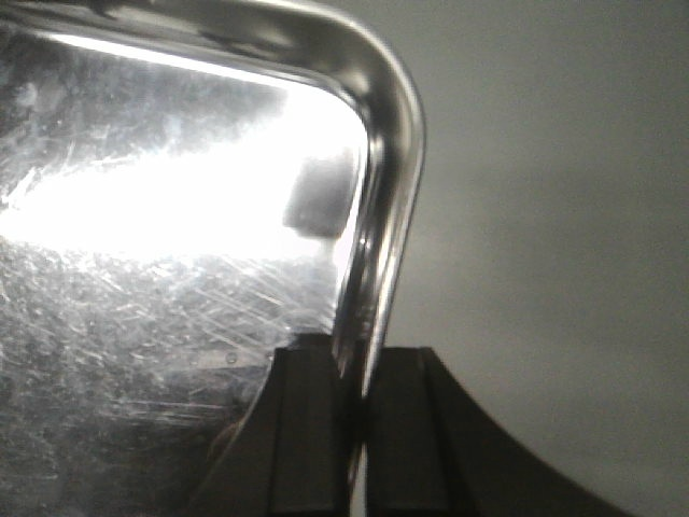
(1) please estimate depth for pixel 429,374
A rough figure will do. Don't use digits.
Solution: Four inches.
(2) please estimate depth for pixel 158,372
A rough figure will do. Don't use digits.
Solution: Six inches.
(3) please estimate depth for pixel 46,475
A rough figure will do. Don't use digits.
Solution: Six inches.
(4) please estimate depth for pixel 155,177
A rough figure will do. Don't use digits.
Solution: Six inches.
